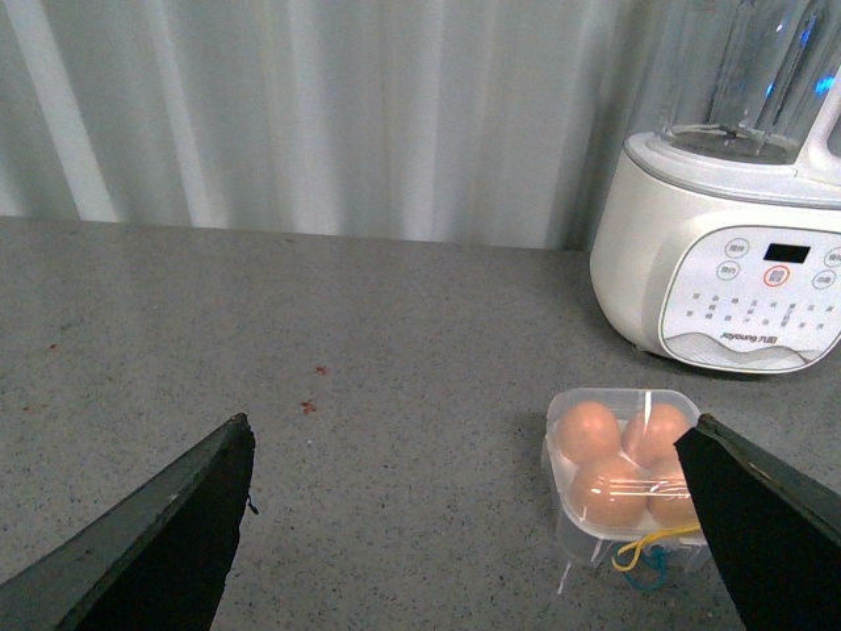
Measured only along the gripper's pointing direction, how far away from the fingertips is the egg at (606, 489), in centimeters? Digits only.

12.9

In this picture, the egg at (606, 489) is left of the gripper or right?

right

